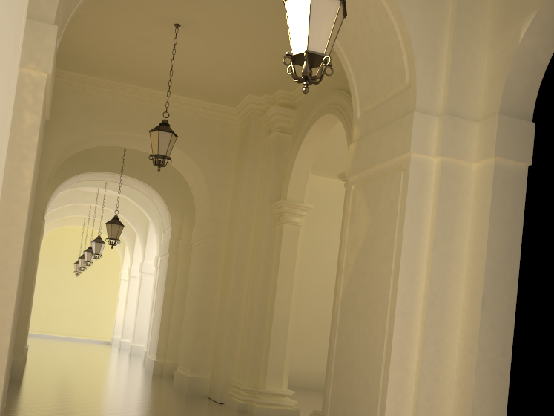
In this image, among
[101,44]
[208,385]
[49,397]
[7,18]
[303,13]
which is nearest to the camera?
[7,18]

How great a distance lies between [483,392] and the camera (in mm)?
6290

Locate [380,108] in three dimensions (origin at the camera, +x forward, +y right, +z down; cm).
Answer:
(766, 117, -111)

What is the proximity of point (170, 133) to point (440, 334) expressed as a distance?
606 centimetres

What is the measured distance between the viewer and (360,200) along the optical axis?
7723mm

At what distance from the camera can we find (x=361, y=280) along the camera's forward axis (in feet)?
24.1

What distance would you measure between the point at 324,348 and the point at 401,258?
46.2 feet

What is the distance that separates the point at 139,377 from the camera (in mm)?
16909

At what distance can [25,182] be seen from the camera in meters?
5.48

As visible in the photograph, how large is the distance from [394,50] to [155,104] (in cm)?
843

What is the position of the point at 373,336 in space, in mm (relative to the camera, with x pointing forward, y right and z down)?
(6842, 1023, 1364)

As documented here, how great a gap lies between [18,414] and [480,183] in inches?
274

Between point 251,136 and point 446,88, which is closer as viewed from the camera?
point 446,88

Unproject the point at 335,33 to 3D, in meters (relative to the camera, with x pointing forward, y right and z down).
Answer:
(4.87, 0.41, -1.24)

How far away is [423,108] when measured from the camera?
6.96 metres

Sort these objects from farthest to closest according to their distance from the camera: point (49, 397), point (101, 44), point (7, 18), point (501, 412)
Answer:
point (101, 44), point (49, 397), point (501, 412), point (7, 18)

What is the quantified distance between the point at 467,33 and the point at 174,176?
13153 millimetres

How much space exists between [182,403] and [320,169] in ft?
31.5

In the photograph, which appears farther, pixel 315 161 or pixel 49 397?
pixel 315 161

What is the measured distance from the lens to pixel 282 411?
1228cm

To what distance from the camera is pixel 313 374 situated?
19904 millimetres

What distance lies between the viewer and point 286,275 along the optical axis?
1300cm

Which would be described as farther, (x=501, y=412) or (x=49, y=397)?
(x=49, y=397)
